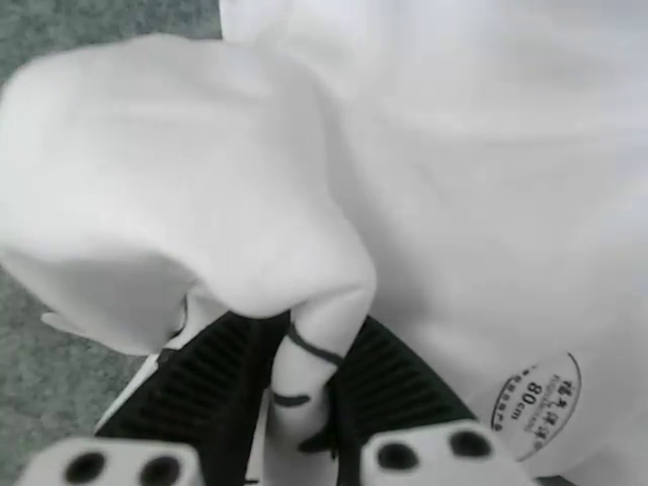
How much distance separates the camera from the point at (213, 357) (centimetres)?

around 10.6 cm

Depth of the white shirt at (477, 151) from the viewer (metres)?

around 0.143 m

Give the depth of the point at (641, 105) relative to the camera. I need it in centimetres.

around 13.9 cm

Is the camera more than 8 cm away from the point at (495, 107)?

yes

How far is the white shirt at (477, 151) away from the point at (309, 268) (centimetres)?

around 7.6 cm

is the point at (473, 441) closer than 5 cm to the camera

no

